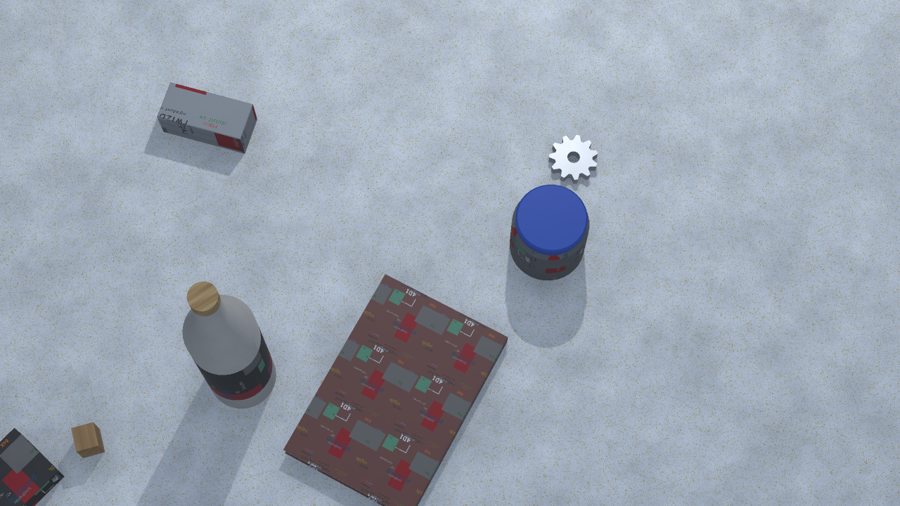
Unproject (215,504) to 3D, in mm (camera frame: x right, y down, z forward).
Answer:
(-259, 278, 1719)

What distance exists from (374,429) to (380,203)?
0.906ft

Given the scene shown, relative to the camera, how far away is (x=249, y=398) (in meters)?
1.718

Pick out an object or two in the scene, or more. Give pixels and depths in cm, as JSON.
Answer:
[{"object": "bottle", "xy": [228, 347], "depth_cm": 156.1}, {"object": "gear", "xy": [571, 167], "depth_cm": 183.5}]

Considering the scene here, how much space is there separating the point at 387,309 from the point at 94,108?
0.442 metres

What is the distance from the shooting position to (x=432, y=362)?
1752mm

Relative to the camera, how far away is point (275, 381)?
176.3 cm

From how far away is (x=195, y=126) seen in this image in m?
1.819

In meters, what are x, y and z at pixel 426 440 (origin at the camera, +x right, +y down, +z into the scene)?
(-0.026, 0.208, 1.722)

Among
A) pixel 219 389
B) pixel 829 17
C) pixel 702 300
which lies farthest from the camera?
pixel 829 17

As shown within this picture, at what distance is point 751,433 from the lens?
68.66 inches

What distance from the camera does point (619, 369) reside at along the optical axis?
1.768 meters

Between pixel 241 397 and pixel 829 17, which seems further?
pixel 829 17

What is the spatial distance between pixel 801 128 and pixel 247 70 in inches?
26.44

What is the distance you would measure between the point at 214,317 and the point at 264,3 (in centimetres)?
55.8

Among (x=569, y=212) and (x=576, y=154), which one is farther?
(x=576, y=154)

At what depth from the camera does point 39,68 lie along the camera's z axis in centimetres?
189.3

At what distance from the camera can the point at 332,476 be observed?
171.0 centimetres
